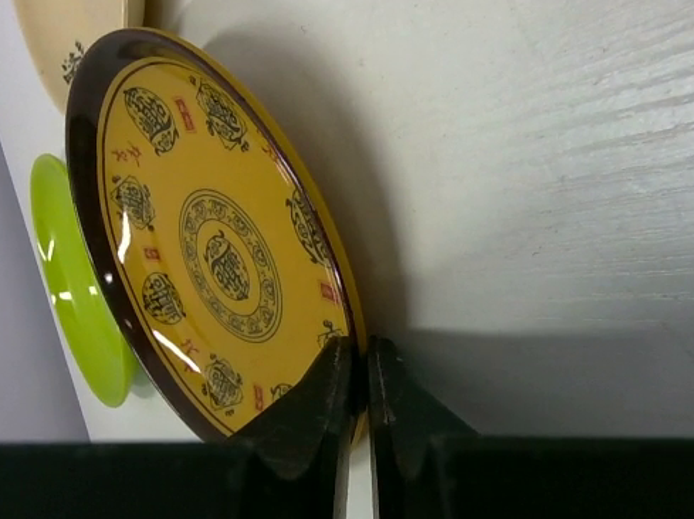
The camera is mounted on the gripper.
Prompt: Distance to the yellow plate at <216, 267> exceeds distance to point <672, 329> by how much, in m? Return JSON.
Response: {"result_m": 0.091}

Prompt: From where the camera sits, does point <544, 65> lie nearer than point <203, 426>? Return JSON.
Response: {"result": true}

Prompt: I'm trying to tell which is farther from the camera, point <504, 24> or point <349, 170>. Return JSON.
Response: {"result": "point <349, 170>"}

